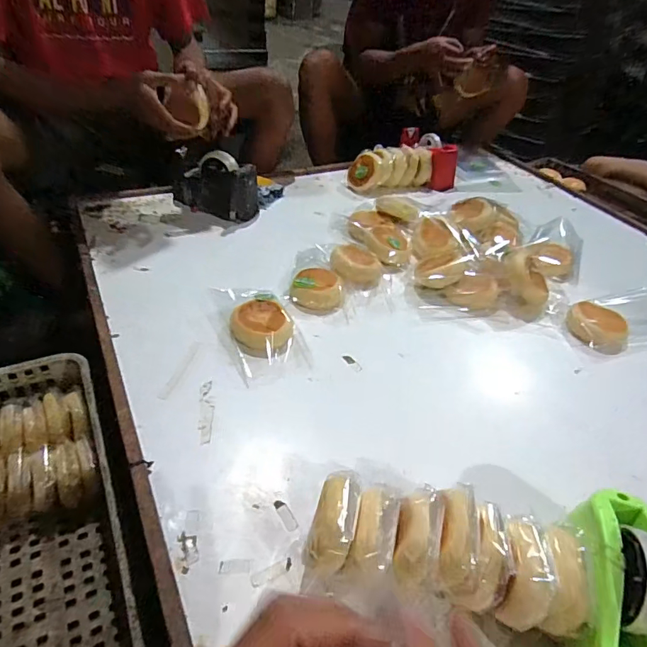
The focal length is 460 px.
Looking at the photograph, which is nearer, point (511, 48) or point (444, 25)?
point (444, 25)

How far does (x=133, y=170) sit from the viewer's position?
4.018ft

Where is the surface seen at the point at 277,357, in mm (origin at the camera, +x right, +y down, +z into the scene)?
(-67, 49, 674)

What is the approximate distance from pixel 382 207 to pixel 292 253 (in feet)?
0.849

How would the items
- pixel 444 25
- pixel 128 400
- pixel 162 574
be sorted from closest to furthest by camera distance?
1. pixel 162 574
2. pixel 128 400
3. pixel 444 25

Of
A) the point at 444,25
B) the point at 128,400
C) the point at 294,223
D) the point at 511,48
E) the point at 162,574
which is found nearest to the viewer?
the point at 162,574

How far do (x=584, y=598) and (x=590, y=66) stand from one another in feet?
6.735

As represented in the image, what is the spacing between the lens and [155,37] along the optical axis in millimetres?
1125

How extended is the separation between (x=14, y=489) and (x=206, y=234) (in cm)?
55.6

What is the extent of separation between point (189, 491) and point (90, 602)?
0.325m

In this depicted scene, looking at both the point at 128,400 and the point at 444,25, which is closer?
the point at 128,400

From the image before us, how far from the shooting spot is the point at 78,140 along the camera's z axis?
3.678 feet

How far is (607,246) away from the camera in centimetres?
106.3

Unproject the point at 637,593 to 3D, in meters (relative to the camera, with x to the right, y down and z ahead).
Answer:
(0.262, 0.226, 0.387)

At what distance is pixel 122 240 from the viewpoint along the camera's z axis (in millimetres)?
930

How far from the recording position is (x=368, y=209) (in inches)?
40.81

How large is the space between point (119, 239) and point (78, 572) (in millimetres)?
593

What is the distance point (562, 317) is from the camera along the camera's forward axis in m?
0.817

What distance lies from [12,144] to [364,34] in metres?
1.136

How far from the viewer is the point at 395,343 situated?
74.8cm

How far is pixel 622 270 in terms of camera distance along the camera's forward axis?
989mm

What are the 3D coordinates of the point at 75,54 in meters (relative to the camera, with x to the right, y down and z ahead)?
(-0.536, -0.582, 1.004)

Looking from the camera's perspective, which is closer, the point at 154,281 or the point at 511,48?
the point at 154,281
